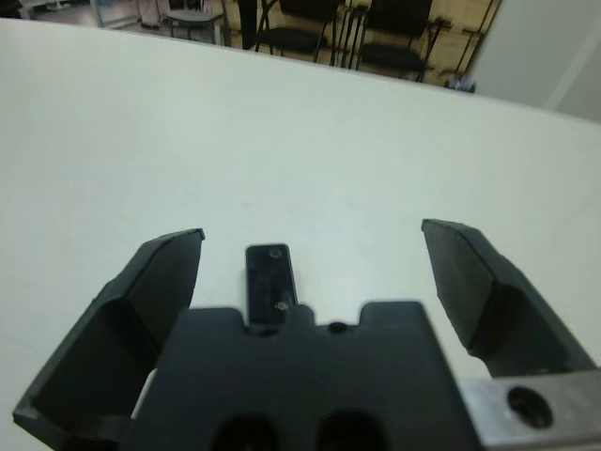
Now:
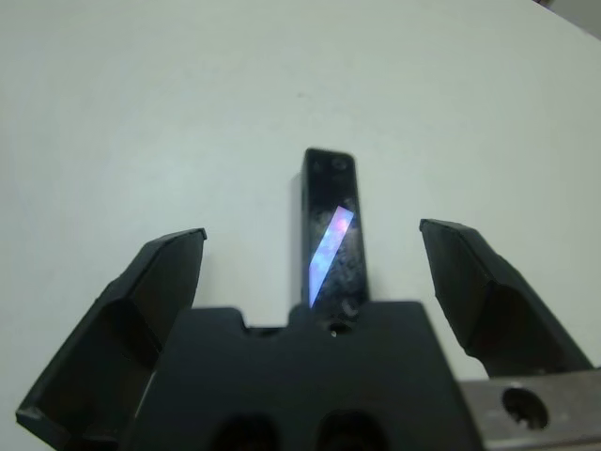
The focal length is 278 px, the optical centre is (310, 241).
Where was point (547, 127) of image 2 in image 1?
[458, 188]
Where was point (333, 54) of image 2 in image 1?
[270, 173]
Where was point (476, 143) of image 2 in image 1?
[396, 215]
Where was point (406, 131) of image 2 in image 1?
[334, 218]
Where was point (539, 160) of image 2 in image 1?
[454, 216]
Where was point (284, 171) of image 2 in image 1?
[232, 272]
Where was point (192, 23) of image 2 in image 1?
[157, 174]
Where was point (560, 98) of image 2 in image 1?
[466, 162]
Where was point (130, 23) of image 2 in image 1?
[106, 183]
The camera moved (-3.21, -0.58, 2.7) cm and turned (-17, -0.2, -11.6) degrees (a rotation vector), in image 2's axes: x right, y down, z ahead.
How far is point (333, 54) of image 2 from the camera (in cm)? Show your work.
Same point in image 1: (270, 173)
Lens distortion: small
Without the rotation = (270, 173) rotated by (17, 0.2, 11.6) degrees = (291, 68)
Shift in x = 291 - 333 = -42 px
Pixels from centre = 291 - 310 = -19 px
Depth = (focal length × move right - pixels from centre × move ahead) / shift = (278 × (-3.21) - (-19) × 2.7) / (-42) = (-892.38 - (-51.3)) / (-42) = -841.08 / (-42) = 20.0 cm
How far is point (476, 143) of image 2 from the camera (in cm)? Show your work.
Same point in image 1: (396, 215)
Lens distortion: small
Without the rotation = (396, 215) rotated by (17, 0.2, 11.6) degrees = (415, 147)
Shift in x = 415 - 476 = -61 px
Pixels from centre = 415 - 310 = 105 px
Depth = (focal length × move right - pixels from centre × move ahead) / shift = (278 × (-3.21) - 105 × 2.7) / (-61) = (-892.38 - 283.5) / (-61) = -1175.88 / (-61) = 19.3 cm
